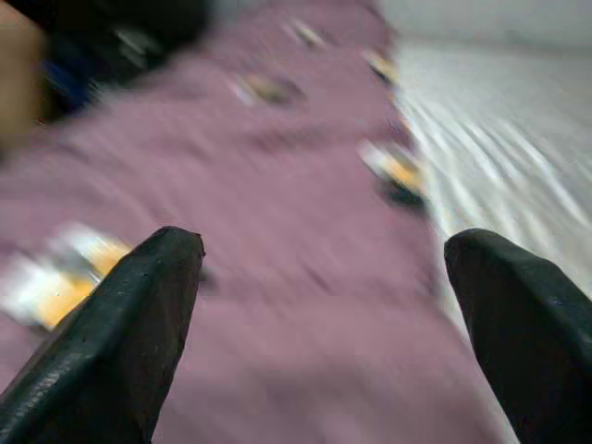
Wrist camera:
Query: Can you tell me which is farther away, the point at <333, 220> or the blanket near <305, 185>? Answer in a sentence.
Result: Checking the point at <333, 220> against the blanket near <305, 185>, the farther from the camera turns out to be the blanket near <305, 185>.
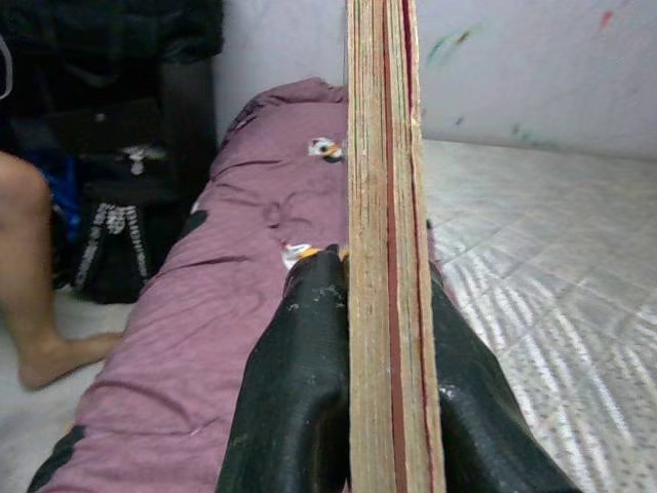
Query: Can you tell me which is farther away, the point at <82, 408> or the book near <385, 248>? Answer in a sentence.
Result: Checking the point at <82, 408> against the book near <385, 248>, the farther from the camera turns out to be the point at <82, 408>.
